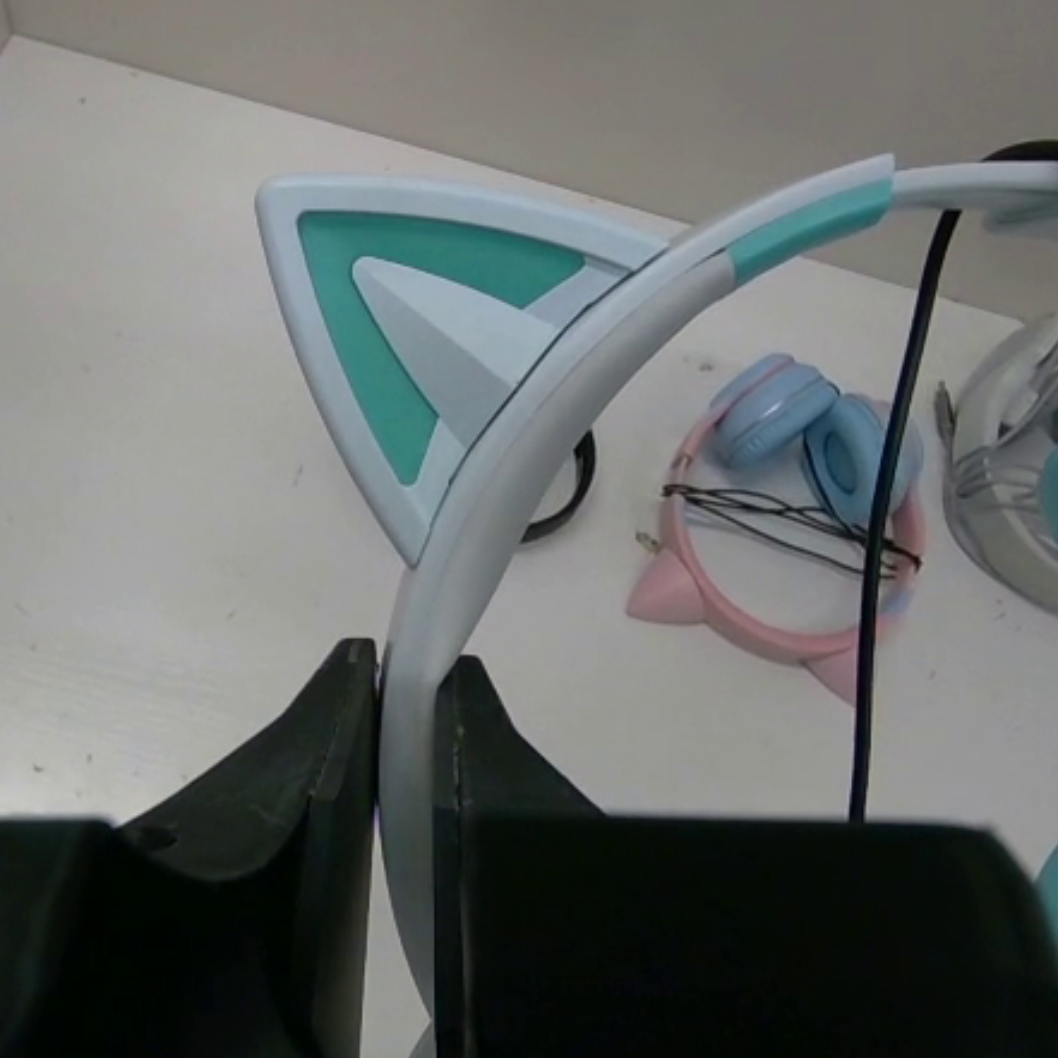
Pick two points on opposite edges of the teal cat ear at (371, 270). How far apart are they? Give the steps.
Real size ≈ 4.2 cm
Opposite edges: (264, 185), (516, 385)
Apparent size = √((516 − 264)² + (385 − 185)²) = 322 px
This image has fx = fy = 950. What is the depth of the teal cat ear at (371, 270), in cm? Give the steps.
Distance = focal length × real size / apparent size = 950 × 4.2 / 322 = 12.4 cm
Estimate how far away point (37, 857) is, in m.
0.034
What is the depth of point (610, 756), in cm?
55.8
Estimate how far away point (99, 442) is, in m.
0.582
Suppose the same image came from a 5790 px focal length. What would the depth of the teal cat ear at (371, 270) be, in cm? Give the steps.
Distance = focal length × real size / apparent size = 5790 × 4.2 / 322 = 75.5 cm
